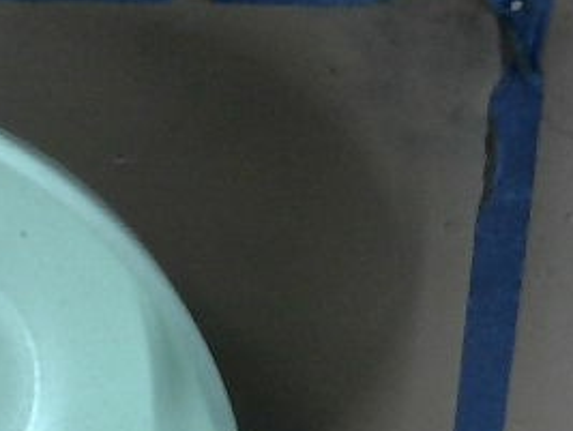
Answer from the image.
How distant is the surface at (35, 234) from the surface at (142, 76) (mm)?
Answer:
35 mm.
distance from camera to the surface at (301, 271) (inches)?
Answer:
7.7 in.
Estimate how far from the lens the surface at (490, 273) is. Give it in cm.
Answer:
19.7 cm.
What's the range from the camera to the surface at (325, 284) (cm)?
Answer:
19.6 cm.
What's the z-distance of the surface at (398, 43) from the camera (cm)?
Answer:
18.5 cm.
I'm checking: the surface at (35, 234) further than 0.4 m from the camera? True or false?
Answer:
False.
